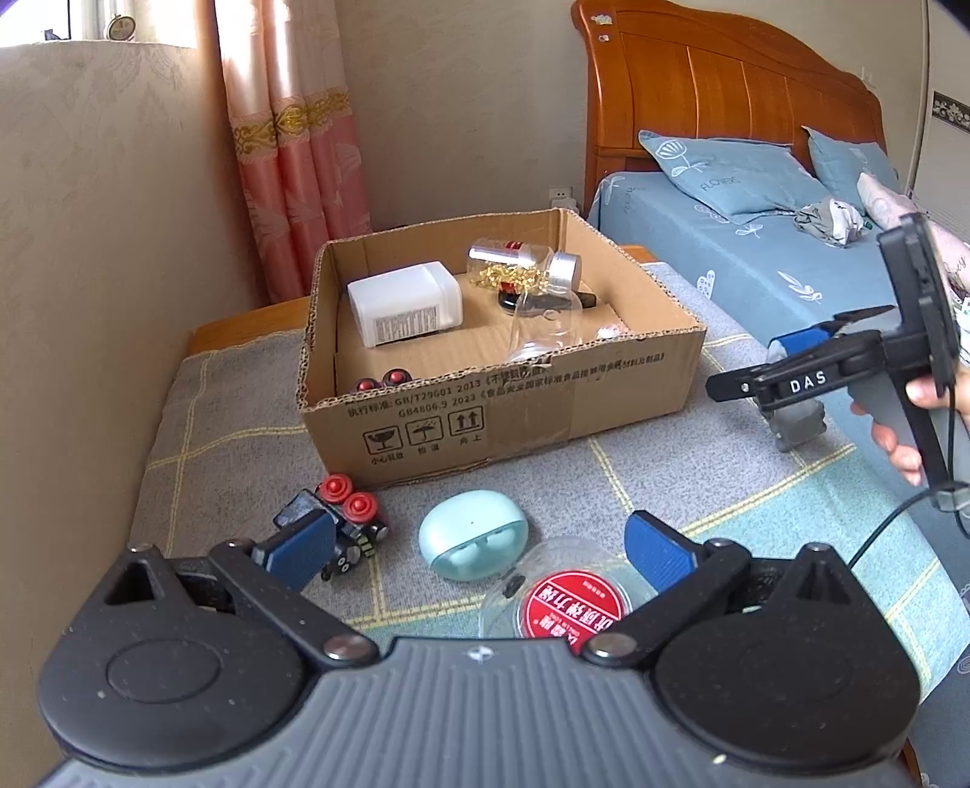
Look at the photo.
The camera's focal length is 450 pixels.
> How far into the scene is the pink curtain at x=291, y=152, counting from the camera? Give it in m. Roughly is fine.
Looks like 0.55 meters.
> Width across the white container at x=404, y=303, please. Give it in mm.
Somewhere near 85 millimeters.
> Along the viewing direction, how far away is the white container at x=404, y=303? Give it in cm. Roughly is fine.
Roughly 34 centimeters from the viewpoint.
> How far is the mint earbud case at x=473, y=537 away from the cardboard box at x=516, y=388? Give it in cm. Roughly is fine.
Close to 8 centimeters.
